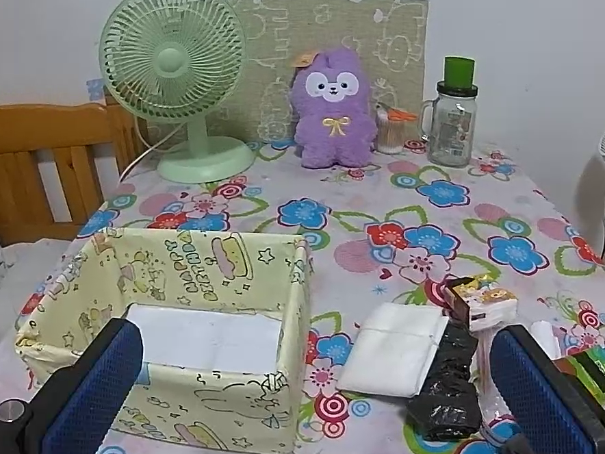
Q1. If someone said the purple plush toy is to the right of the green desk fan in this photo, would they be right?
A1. Yes

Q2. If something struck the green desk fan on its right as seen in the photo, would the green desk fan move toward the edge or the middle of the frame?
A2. The edge

